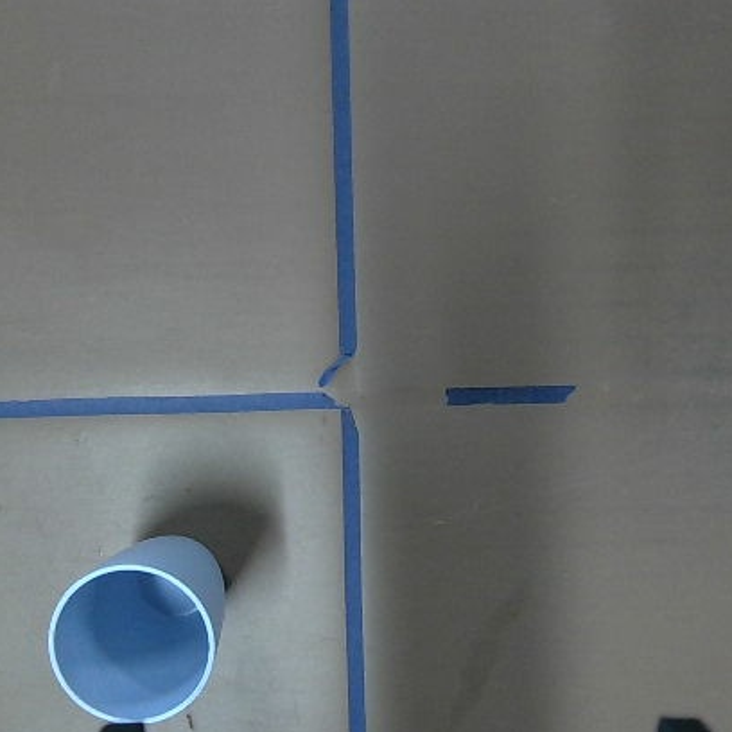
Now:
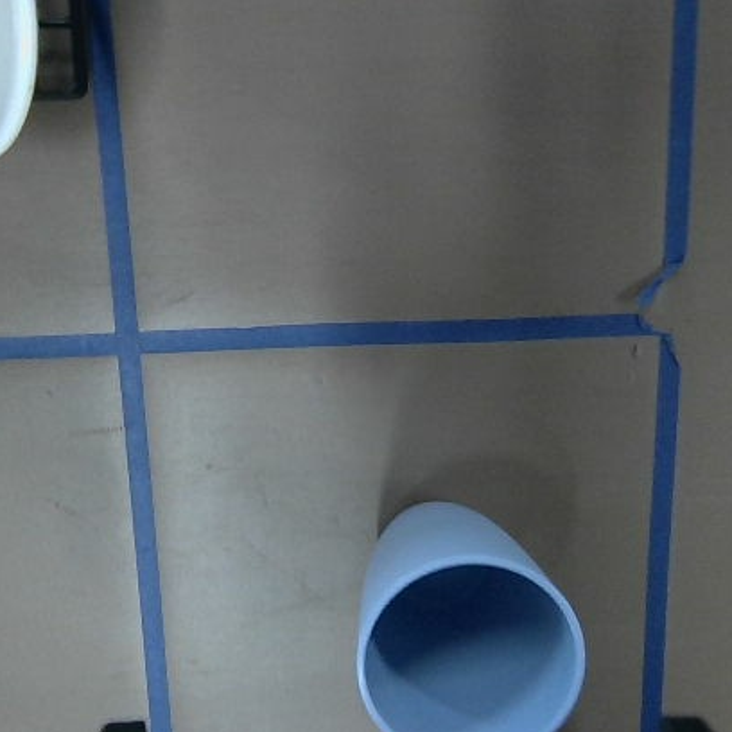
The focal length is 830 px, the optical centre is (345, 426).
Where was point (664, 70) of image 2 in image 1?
[329, 214]
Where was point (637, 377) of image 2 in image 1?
[325, 440]
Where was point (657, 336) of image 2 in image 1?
[339, 409]
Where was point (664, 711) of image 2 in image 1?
[367, 708]
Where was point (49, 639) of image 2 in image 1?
out of view
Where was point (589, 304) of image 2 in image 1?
[285, 384]
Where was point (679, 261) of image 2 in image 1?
[351, 353]
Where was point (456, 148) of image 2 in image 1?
[178, 269]
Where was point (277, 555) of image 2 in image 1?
[54, 577]
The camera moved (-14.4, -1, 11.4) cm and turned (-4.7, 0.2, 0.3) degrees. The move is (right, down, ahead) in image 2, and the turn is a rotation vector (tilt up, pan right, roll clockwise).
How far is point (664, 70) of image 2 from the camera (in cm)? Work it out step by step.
Match in image 1: (329, 214)
Lens distortion: small
With the camera's turn undone = (329, 214) rotated by (4.7, -0.2, -0.3) degrees = (324, 140)
Parallax in x = 324 - 664 = -340 px
Pixels from centre = 324 - 345 = -21 px
Depth = (focal length × move right - pixels from centre × move ahead) / parallax = (830 × (-14.4) - (-21) × 11.4) / (-340) = (-11952 - (-239.4)) / (-340) = -11712.6 / (-340) = 34.4 cm
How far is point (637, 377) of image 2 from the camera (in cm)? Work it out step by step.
Match in image 1: (325, 440)
Lens distortion: small
With the camera's turn undone = (325, 440) rotated by (4.7, -0.2, -0.3) degrees = (322, 372)
Parallax in x = 322 - 637 = -315 px
Pixels from centre = 322 - 345 = -23 px
Depth = (focal length × move right - pixels from centre × move ahead) / parallax = (830 × (-14.4) - (-23) × 11.4) / (-315) = (-11952 - (-262.2)) / (-315) = -11689.8 / (-315) = 37.1 cm
